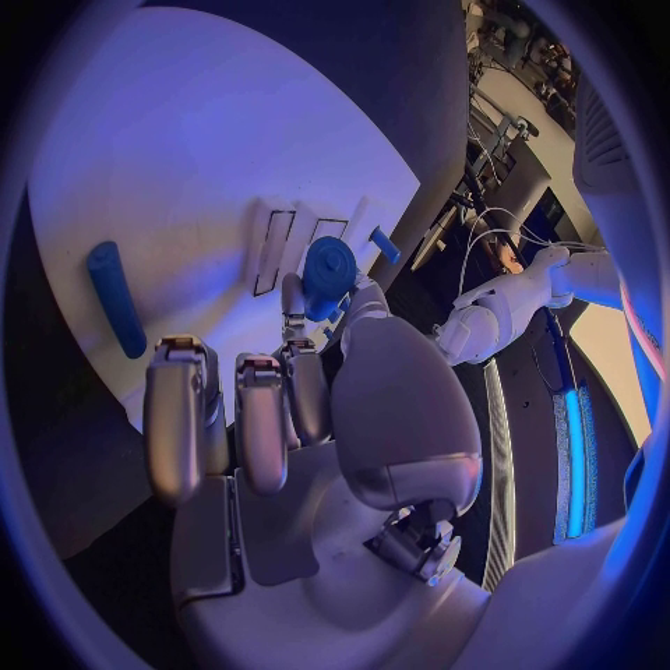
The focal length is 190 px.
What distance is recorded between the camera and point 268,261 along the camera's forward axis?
11.8 centimetres

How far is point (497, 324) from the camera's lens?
262 mm

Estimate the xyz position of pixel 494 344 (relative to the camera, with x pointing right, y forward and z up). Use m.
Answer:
(0.303, 0.266, -0.015)

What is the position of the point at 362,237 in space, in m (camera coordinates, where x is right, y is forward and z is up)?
(0.041, 0.223, 0.097)

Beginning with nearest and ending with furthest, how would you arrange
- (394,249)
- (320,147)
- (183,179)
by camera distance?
(183,179) → (320,147) → (394,249)

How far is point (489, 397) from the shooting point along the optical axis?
221.5cm

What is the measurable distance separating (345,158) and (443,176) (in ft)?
1.212

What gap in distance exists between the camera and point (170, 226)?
64mm

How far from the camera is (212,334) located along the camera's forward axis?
0.135 m

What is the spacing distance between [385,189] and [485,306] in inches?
10.39

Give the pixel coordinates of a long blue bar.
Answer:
(116, 298)

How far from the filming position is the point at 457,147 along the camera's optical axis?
0.263 m

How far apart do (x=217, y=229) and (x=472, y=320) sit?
0.355 meters

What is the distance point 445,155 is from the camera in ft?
0.841

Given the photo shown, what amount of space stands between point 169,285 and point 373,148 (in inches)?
6.77

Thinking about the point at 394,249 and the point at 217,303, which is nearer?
the point at 217,303

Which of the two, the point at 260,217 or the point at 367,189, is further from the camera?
the point at 367,189

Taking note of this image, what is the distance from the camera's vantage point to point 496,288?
272 millimetres
